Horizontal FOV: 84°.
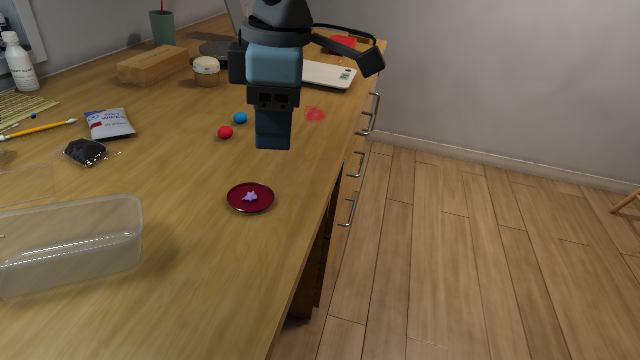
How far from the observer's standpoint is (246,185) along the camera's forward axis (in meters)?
0.570

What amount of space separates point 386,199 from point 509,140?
0.904m

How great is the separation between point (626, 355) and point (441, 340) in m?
0.662

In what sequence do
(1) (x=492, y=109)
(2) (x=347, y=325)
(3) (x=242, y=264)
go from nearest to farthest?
(3) (x=242, y=264), (2) (x=347, y=325), (1) (x=492, y=109)

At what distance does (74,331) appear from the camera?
35.4 cm

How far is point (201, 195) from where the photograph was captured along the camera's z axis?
543mm

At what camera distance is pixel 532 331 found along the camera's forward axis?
1286 millimetres

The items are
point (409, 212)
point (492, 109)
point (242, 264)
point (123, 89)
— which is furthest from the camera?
point (492, 109)

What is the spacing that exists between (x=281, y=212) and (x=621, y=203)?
7.052 ft

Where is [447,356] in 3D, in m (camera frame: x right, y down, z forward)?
(0.420, 0.581, 1.173)

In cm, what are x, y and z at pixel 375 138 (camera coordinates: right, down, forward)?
(36.0, -26.9, 231.5)

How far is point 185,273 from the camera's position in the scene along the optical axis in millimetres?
424

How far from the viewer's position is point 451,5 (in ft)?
5.971

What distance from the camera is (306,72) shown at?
0.992 meters

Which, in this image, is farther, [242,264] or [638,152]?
[638,152]

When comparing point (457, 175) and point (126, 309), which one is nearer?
point (126, 309)

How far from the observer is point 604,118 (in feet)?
6.350

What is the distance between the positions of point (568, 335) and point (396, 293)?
62.4 centimetres

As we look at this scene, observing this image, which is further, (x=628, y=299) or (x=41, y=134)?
(x=628, y=299)

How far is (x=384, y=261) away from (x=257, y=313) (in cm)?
116.0

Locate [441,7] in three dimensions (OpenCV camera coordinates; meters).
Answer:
(0.625, -0.888, 1.836)

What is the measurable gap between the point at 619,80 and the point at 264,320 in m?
2.242

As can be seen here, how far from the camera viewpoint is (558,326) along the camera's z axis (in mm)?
1316
